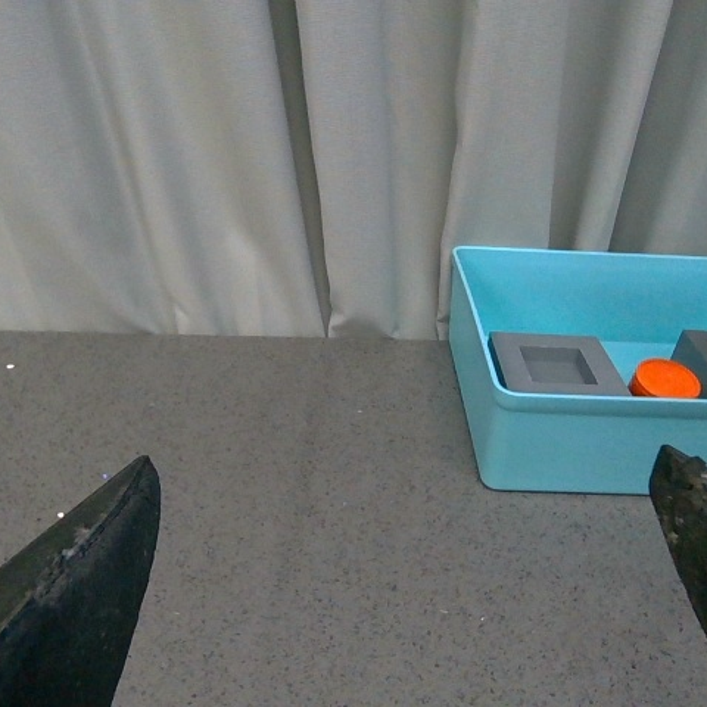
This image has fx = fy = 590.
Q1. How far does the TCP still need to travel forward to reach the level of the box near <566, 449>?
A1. 10.0 inches forward.

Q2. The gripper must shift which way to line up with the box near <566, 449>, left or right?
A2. I'd say right.

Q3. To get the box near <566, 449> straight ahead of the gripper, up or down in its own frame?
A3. Go down.

